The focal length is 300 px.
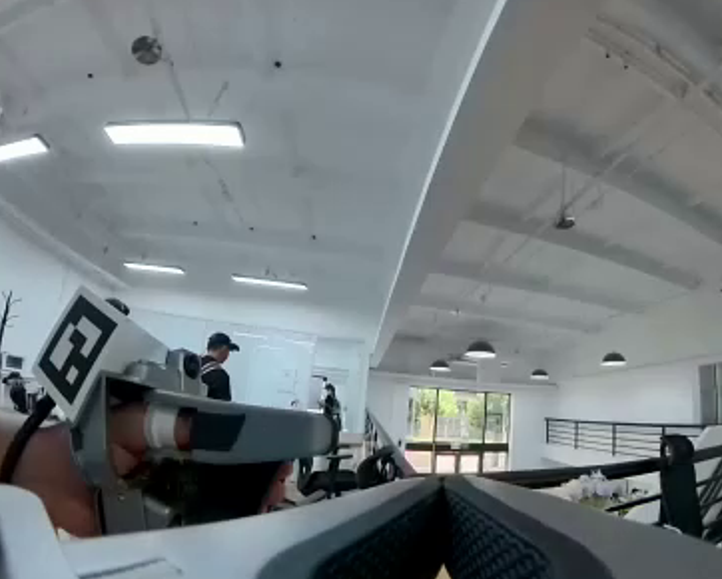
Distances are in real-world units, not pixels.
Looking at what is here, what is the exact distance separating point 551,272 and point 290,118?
4.802m

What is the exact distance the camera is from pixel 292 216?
4.868 meters

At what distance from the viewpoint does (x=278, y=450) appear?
0.144 meters

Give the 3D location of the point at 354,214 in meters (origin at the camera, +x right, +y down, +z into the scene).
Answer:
(-0.123, -1.108, 4.559)

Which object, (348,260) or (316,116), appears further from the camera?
(348,260)

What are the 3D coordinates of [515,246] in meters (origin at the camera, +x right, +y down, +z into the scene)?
(2.412, -0.750, 4.371)

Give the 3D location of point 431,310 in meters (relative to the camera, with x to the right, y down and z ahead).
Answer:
(1.640, 0.478, 6.931)

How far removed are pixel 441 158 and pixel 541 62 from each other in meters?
0.493

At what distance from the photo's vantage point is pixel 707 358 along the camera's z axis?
10.596ft

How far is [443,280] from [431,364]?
2.967 meters

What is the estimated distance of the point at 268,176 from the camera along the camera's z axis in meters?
4.018

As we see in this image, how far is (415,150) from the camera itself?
317.1 centimetres

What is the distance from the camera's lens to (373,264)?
18.954 feet

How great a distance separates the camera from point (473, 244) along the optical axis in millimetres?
4617

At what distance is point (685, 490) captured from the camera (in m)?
0.737

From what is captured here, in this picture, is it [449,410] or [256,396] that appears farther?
[449,410]

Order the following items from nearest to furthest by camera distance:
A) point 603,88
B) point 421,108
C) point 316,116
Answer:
point 603,88
point 421,108
point 316,116

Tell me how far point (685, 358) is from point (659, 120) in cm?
523.3

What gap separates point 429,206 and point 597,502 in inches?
55.96

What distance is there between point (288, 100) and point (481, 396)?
25.342 feet

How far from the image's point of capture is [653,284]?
412.5cm

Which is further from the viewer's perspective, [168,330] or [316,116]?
[168,330]

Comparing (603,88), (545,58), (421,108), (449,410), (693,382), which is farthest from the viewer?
(449,410)
